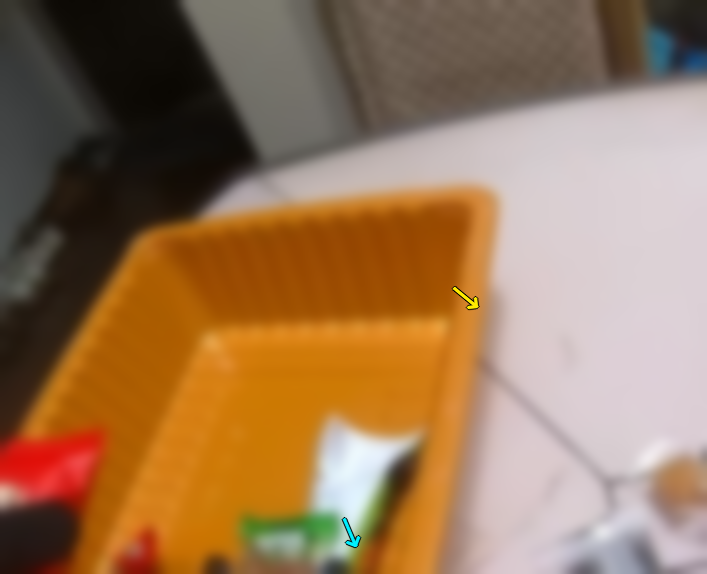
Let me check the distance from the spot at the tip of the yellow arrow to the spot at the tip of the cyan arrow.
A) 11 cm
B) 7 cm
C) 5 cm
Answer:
A) 11 cm
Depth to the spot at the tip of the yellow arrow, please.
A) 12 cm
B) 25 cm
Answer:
B) 25 cm
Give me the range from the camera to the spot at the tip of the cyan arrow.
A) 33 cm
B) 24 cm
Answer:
B) 24 cm
